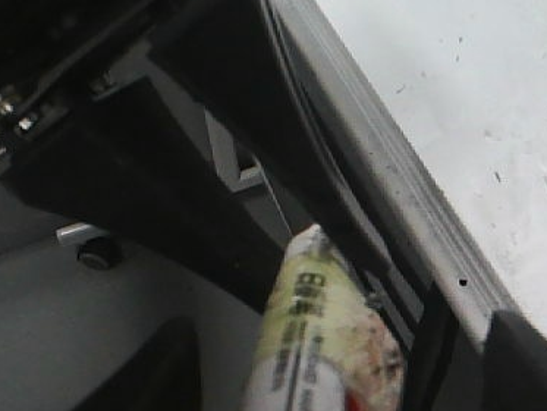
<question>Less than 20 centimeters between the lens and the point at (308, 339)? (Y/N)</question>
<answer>Y</answer>
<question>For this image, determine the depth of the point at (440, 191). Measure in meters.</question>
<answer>Roughly 0.266 meters.</answer>
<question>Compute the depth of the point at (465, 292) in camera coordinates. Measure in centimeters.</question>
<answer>Estimated at 24.6 centimeters.</answer>
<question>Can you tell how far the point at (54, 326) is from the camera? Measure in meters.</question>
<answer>About 1.348 meters from the camera.</answer>
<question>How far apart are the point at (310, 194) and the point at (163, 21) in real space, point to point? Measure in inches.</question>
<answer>Just about 1.8 inches.</answer>
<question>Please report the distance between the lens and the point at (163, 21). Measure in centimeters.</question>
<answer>It's roughly 13.3 centimeters from the lens.</answer>
